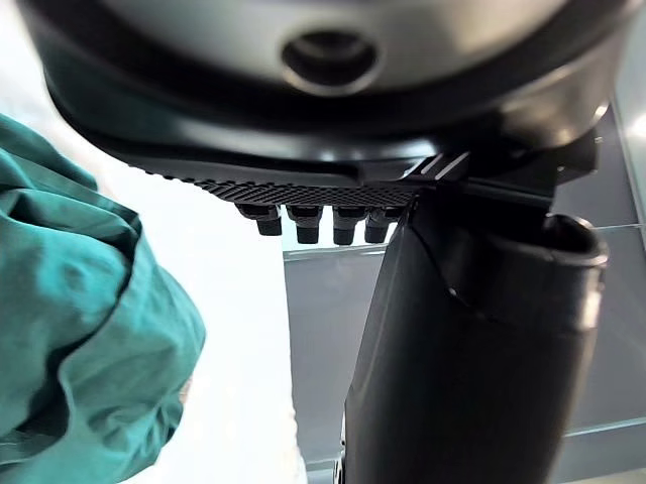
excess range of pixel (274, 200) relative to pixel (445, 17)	5.0 centimetres.
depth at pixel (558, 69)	3.8 centimetres.
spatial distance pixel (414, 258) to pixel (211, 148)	4.2 centimetres.
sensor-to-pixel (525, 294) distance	4.4 centimetres.
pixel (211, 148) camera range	5.5 centimetres.
